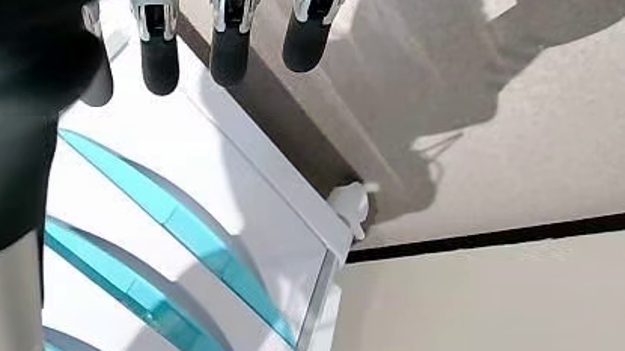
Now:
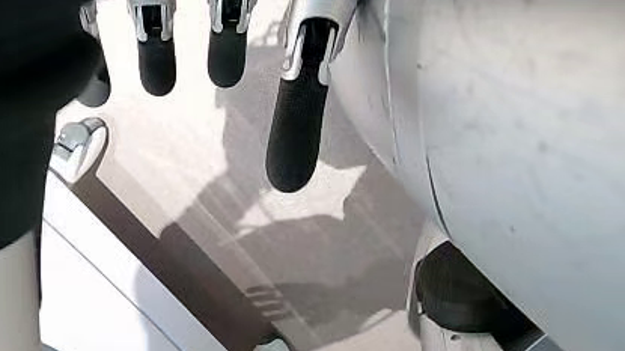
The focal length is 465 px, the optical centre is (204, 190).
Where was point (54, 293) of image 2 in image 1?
[158, 122]
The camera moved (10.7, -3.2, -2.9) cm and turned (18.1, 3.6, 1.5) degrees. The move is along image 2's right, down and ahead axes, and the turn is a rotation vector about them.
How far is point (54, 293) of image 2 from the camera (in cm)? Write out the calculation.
Match in image 1: (158, 122)
Lens distortion: small
Without the rotation = (158, 122) rotated by (-18.1, -3.6, -1.5) degrees = (128, 272)
Disparity in x = 128 - 54 = 74 px
Pixels from centre = 128 - 204 = -76 px
Depth = (focal length * move right - pixels from centre * move ahead) / disparity = (465 * 10.7 - (-76) * (-2.9)) / 74 = (4975.5 - 220.4) / 74 = 4755.1 / 74 = 64.3 cm
